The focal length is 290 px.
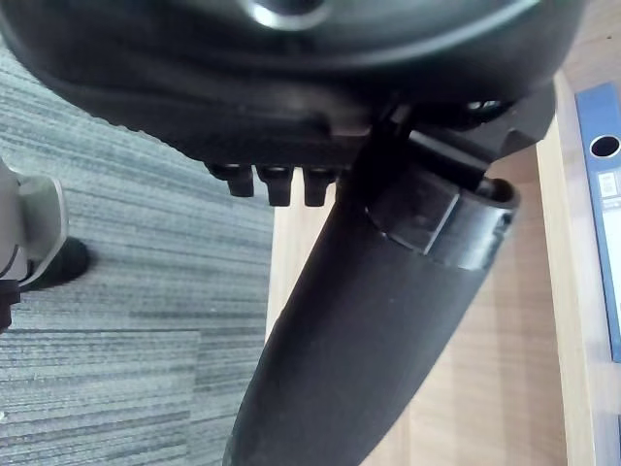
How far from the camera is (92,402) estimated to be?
38.0cm

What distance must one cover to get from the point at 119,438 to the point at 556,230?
557 mm

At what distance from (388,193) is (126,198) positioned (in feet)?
1.615

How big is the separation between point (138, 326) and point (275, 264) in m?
0.240

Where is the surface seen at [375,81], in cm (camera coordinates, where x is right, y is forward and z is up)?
(0.8, 4.2, 2.4)

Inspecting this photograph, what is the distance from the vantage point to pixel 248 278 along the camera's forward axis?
0.539 m

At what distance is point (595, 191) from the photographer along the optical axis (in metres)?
0.308

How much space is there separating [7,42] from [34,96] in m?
0.508

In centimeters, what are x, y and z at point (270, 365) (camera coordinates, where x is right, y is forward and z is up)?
(-1.1, 6.2, -2.5)

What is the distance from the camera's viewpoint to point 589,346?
0.220 m

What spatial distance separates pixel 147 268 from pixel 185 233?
7.8 centimetres

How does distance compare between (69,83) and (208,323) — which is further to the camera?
(208,323)

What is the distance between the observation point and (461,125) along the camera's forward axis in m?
0.051

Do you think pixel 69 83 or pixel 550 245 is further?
pixel 550 245

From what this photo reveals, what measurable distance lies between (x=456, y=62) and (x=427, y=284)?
34 mm

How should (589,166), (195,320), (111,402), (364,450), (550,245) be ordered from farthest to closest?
(195,320) → (111,402) → (589,166) → (550,245) → (364,450)

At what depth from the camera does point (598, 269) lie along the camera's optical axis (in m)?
0.286

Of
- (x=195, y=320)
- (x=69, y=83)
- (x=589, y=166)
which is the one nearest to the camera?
(x=69, y=83)

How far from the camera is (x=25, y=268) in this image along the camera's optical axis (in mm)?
156

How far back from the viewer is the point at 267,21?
3.6 centimetres

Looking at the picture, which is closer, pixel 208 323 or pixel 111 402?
pixel 111 402

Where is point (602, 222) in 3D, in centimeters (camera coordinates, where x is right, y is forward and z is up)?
(29.4, 30.0, 2.7)

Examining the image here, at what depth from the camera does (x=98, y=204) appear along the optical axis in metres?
0.411
